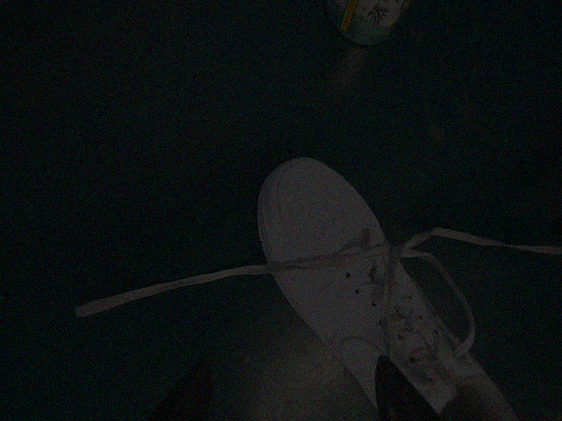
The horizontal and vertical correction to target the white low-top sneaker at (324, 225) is 2.7 centimetres right and 1.1 centimetres up.
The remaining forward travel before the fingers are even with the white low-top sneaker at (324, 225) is 10.1 centimetres.
